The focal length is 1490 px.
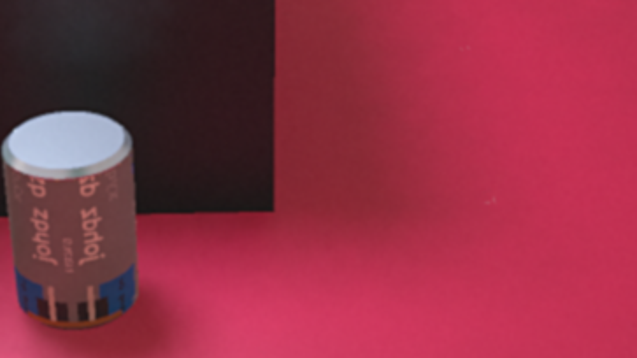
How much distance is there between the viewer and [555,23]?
124.0 centimetres

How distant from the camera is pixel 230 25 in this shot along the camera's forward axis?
91.2 centimetres

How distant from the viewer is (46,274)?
84.4 cm

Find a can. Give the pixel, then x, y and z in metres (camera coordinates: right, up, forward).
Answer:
(72,220), at (-0.137, -0.023, 0.824)

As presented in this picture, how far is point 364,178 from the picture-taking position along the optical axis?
40.30 inches
